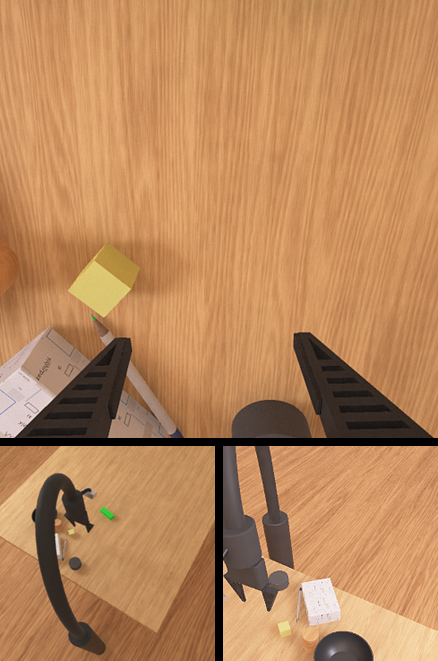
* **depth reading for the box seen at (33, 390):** 20 centimeters.
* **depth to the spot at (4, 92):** 19 centimeters.
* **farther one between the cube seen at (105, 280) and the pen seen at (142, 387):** The pen.
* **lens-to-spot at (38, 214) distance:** 21 centimeters.
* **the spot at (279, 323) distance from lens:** 23 centimeters.
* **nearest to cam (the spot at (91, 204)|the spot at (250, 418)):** The spot at (91, 204).
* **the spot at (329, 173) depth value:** 20 centimeters.
